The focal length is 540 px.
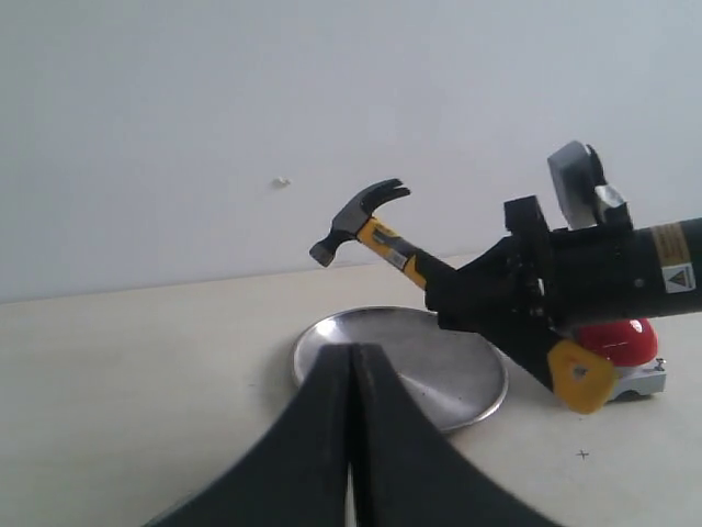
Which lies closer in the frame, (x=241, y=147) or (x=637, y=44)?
(x=241, y=147)

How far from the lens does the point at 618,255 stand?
0.935ft

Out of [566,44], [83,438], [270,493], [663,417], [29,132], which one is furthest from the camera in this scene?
[566,44]

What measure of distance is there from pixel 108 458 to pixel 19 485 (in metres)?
0.06

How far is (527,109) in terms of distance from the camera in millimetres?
749

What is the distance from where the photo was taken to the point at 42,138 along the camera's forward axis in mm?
589

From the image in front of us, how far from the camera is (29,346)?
21.47 inches

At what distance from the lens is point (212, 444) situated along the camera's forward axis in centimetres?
42.1

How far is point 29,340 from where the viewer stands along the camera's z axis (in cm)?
55.6

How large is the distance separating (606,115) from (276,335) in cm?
57.3

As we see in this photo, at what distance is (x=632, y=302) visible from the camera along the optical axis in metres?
0.28

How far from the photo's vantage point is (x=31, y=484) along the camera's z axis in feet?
1.24

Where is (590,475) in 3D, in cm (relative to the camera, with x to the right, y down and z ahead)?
(17.7, 17.3, 39.9)

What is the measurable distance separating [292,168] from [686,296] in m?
0.49

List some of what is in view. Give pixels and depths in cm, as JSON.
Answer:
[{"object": "red button", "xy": [614, 342], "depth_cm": 47.4}, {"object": "plate", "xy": [461, 374], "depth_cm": 50.4}]

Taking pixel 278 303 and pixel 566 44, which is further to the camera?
pixel 566 44

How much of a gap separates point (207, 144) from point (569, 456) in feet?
1.61

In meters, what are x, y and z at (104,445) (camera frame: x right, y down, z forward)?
(-0.187, 0.158, 0.418)
